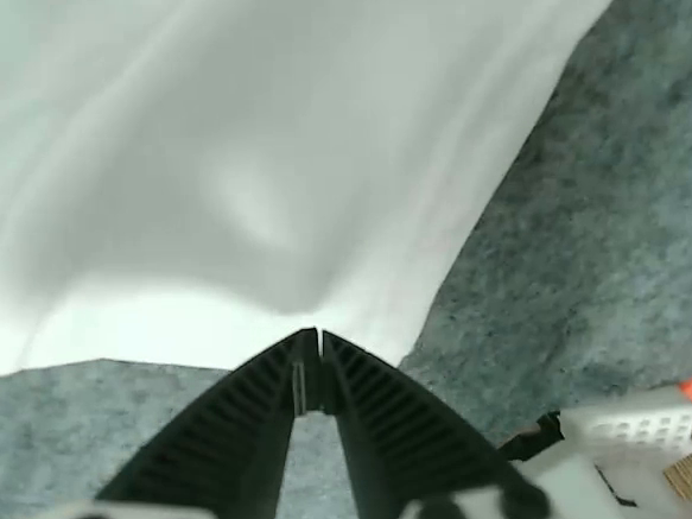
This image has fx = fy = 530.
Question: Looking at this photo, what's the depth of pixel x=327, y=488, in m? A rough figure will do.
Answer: 0.20

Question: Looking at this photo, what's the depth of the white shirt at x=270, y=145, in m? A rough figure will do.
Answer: 0.11

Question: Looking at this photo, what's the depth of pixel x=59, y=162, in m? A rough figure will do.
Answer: 0.11

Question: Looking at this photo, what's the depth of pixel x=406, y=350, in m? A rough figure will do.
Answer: 0.17

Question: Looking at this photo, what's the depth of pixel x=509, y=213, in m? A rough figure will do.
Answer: 0.14

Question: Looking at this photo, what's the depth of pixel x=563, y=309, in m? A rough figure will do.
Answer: 0.18

